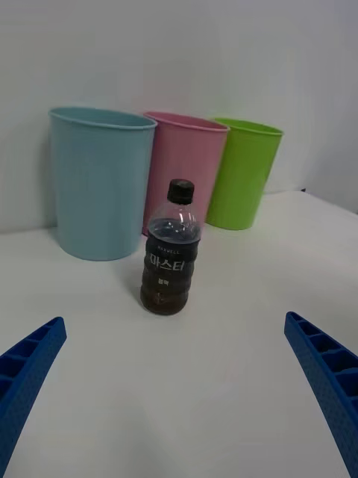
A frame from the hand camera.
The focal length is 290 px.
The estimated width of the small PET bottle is 0.066 m.
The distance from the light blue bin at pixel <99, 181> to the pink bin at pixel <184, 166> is 0.158 m.
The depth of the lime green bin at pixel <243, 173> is 0.620 m.
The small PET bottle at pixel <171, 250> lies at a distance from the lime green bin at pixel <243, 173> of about 0.341 m.
